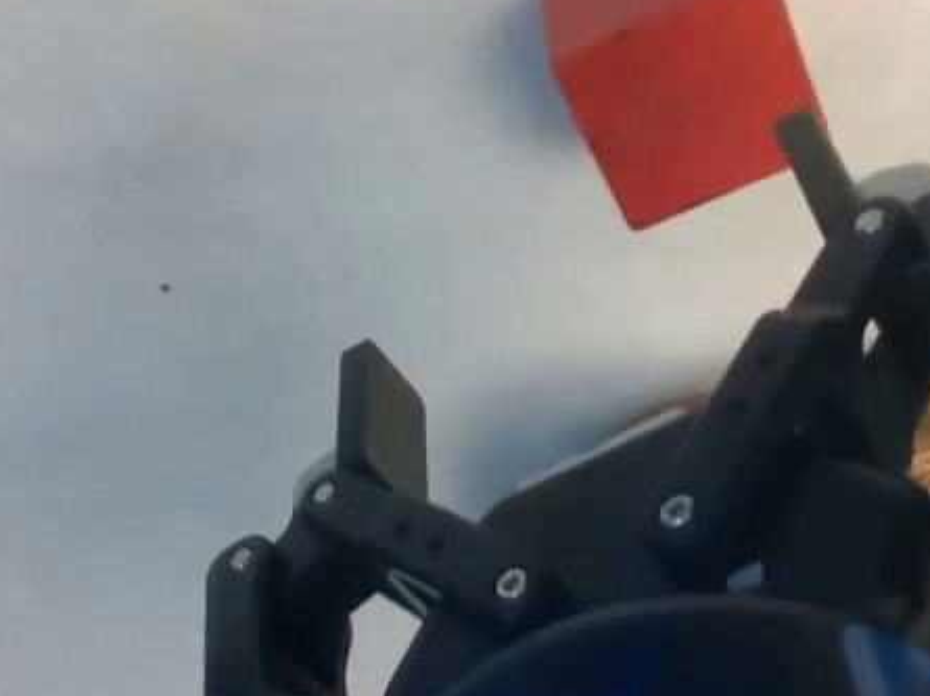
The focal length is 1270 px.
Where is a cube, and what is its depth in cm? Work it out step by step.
Location: (673, 53)
Opposite edges: (570, 104), (787, 13)
Size in the image = √((787 − 570)² + (104 − 13)²) = 235 px
Real size ≈ 4.8 cm
Depth = focal length × real size ÷ size in the image = 1270 × 4.8 ÷ 235 = 25.9 cm
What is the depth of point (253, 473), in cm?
41.9
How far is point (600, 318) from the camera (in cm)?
37.7
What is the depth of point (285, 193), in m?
0.351
